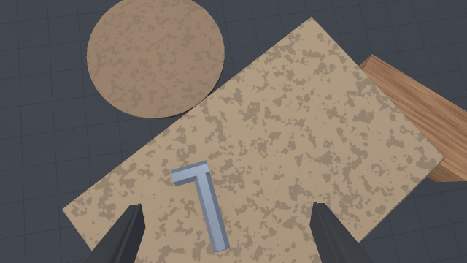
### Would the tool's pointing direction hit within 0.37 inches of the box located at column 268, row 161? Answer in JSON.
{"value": false}

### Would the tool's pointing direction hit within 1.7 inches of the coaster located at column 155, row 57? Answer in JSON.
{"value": false}

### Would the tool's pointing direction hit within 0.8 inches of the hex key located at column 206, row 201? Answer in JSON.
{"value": true}

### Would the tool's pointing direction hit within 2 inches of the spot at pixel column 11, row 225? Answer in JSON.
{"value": false}

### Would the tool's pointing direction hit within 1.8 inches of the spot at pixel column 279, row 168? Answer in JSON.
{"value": true}

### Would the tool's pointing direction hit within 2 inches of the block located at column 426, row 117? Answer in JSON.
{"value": false}

